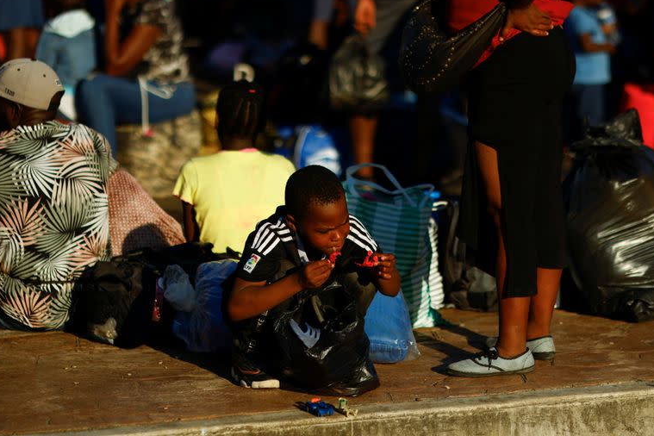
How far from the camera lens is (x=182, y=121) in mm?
16810

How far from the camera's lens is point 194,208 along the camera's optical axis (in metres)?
11.2

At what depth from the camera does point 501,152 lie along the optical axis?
8783 millimetres

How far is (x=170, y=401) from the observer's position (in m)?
8.57

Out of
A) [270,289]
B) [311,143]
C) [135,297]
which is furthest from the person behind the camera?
[311,143]

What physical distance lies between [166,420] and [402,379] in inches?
53.9

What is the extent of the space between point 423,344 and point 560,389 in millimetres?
1531

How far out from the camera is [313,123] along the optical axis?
1706 centimetres

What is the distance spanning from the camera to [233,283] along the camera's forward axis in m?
8.66

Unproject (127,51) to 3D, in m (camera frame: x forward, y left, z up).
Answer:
(15.94, 1.42, 1.18)

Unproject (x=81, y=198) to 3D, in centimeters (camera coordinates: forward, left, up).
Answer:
(1040, 113, 9)

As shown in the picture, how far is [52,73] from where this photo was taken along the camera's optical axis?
35.0 ft

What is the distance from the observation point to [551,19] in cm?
864

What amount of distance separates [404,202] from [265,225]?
2711mm

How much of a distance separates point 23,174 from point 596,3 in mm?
9236

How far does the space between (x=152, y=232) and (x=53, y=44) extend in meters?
4.56

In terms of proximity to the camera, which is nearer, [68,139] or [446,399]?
[446,399]

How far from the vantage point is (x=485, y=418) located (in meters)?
8.43

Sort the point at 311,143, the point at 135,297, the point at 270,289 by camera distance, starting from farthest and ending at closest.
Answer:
the point at 311,143
the point at 135,297
the point at 270,289

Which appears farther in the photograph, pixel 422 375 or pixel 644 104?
pixel 644 104

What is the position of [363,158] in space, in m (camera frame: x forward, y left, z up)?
(16.61, -0.27, 0.44)

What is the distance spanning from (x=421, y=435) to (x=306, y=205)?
3.11ft

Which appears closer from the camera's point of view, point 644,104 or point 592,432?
point 592,432
